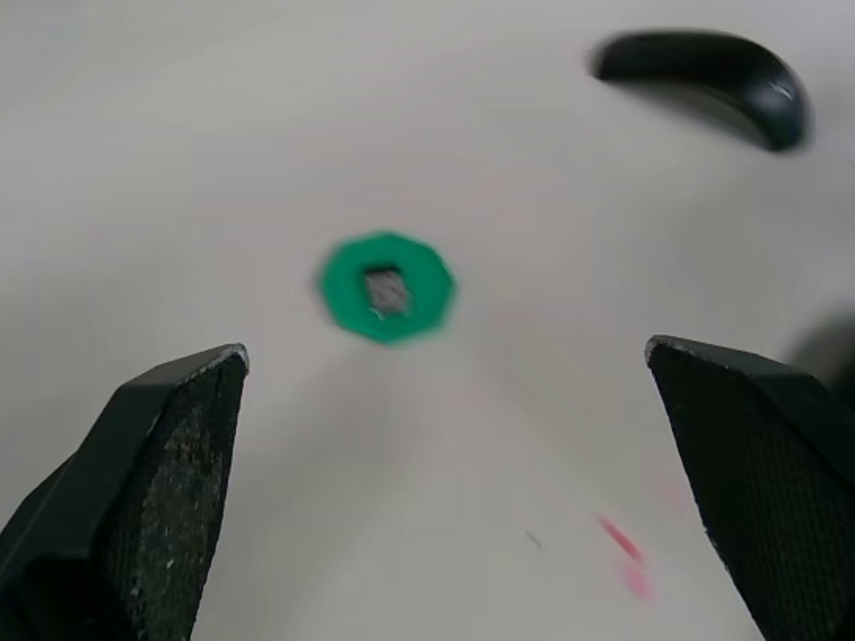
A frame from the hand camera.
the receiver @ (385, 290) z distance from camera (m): 0.220
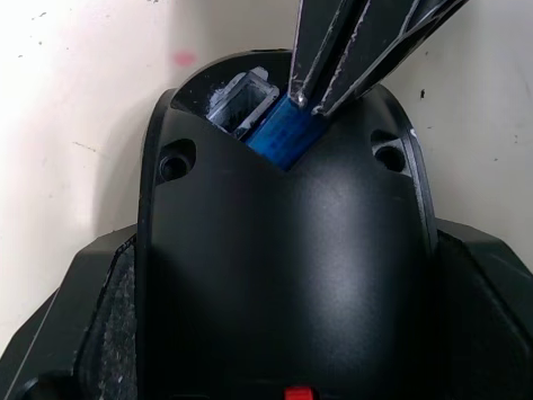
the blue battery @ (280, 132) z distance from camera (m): 0.083
